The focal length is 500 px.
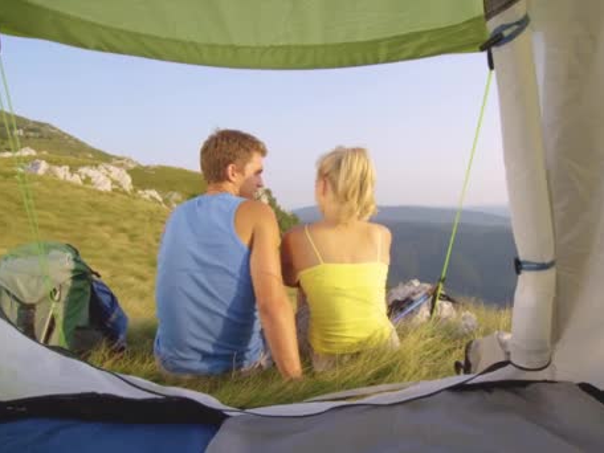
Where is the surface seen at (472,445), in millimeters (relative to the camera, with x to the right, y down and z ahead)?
(349, 449, 993)

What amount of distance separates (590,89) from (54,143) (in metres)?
59.1

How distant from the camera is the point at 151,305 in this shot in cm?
415

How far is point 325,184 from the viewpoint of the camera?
6.49ft

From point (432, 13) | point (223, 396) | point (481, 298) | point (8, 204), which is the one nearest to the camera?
point (223, 396)

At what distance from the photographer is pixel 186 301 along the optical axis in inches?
71.9

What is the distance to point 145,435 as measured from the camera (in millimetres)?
1131

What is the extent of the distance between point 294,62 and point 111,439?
1768 mm

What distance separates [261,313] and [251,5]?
1.26m

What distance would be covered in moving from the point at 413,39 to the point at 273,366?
1505mm

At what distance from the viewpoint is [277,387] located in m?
1.70

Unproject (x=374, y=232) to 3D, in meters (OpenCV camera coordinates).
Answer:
(0.29, 0.02, 1.98)

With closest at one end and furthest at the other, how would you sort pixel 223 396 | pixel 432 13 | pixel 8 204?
pixel 223 396 → pixel 432 13 → pixel 8 204

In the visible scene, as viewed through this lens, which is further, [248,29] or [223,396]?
[248,29]

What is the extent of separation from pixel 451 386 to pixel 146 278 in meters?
5.63

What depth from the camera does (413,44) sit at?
2.13 m

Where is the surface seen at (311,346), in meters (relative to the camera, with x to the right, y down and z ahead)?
(0.04, 0.51, 2.12)

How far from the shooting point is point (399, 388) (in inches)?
62.3

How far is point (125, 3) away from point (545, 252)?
6.05ft

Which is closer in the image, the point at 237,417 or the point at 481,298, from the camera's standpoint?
the point at 237,417

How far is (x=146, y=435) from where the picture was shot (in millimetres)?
1131

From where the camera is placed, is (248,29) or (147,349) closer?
(248,29)

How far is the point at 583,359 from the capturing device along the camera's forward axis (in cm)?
121
